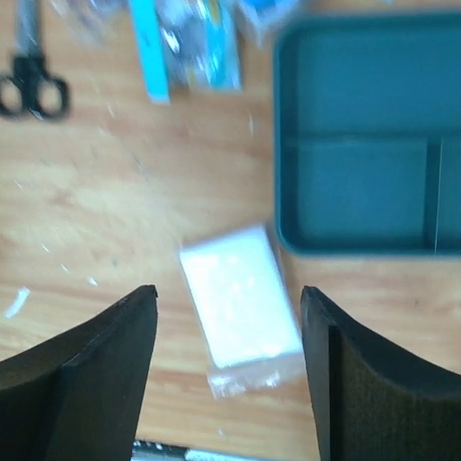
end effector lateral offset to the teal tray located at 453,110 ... Right by 0.15 meters
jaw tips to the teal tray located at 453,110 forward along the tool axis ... 0.18 meters
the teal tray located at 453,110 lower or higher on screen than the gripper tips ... Higher
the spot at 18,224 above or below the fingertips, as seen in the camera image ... Above
